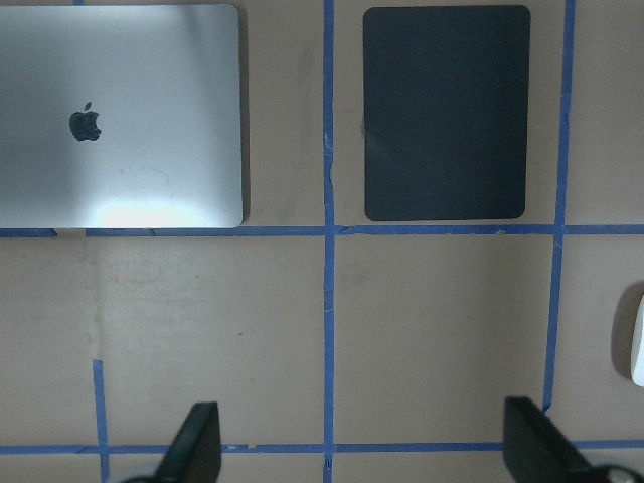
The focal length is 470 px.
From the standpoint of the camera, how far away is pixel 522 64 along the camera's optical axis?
0.462m

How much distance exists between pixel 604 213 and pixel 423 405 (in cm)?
27.6

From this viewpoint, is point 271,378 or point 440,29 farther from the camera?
point 271,378

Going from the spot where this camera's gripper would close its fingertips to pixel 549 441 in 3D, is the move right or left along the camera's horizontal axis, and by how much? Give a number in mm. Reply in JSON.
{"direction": "right", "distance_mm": 45}

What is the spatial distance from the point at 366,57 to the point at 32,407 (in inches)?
20.00

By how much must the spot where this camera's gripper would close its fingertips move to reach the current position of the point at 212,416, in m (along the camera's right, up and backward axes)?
(-0.045, 0.006, 0.022)

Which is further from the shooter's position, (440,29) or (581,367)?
(581,367)

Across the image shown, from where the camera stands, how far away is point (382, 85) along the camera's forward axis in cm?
46.3

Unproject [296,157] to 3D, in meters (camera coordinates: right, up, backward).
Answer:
(-0.028, 0.085, -0.472)

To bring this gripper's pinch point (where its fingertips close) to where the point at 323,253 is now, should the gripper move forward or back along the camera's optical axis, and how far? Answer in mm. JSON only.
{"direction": "forward", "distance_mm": 325}

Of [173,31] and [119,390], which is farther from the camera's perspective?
[119,390]

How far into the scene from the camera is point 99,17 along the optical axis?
45.0 centimetres

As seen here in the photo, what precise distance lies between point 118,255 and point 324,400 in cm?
26.6

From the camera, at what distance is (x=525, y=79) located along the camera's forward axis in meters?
0.464

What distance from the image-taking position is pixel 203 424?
129mm

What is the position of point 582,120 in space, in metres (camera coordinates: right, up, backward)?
(0.260, 0.122, -0.470)

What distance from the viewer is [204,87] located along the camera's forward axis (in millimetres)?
459

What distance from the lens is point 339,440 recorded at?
51.1 centimetres

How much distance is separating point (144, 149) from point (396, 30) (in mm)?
275

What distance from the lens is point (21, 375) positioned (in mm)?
498

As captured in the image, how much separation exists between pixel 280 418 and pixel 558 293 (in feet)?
1.068

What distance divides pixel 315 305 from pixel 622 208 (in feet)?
1.094

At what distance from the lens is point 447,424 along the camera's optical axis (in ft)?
1.673

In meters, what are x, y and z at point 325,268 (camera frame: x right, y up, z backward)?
(0.001, -0.028, -0.487)

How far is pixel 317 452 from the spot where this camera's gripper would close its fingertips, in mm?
392
